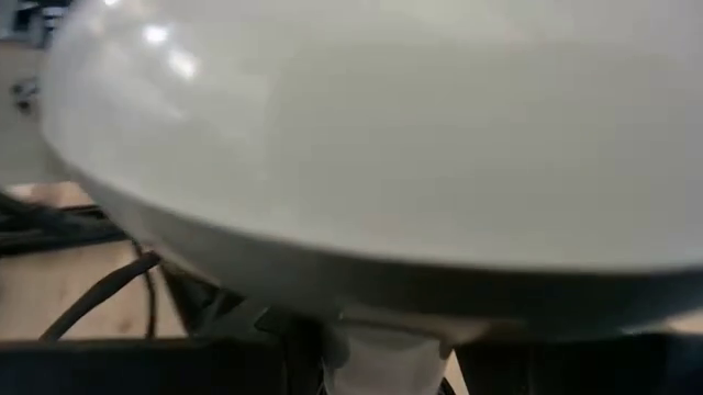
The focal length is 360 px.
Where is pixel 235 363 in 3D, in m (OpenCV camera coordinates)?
(-0.012, 0.018, 0.038)

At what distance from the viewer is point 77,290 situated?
1.258ft

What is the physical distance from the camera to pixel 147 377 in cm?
3.5

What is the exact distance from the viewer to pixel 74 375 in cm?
3.5

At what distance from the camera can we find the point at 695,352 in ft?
0.115

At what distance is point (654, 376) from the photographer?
0.128 feet

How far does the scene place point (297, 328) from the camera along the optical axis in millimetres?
64

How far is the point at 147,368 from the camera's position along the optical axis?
0.114 ft

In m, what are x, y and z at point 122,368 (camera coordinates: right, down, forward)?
(-0.022, 0.017, 0.035)

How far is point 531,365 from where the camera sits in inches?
2.38

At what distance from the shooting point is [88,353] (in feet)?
0.112
